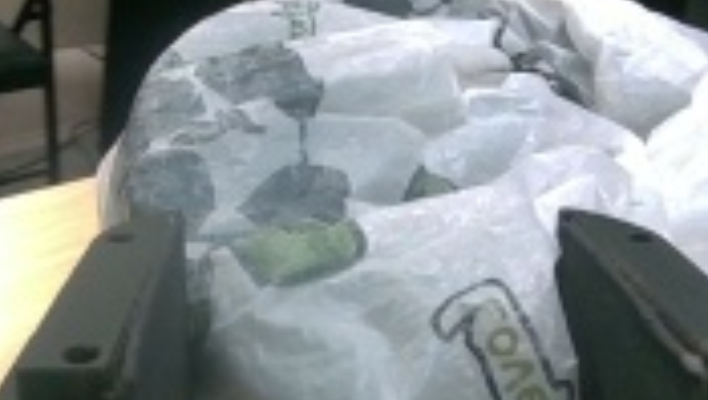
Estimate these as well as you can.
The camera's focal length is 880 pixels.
### Is the separation between pixel 208,244 and the camera under 16 cm?
[A] No [B] Yes
B

### Which is nearer to us in this shot, pixel 467,204 or pixel 70,78?
[A] pixel 70,78 [B] pixel 467,204
B

### Say the depth of pixel 600,280.
[A] 2 cm [B] 4 cm [C] 9 cm
C

### I need the depth offset of pixel 313,151 relative to pixel 523,264, please.
[A] 2 cm [B] 4 cm [C] 7 cm [D] 1 cm
B

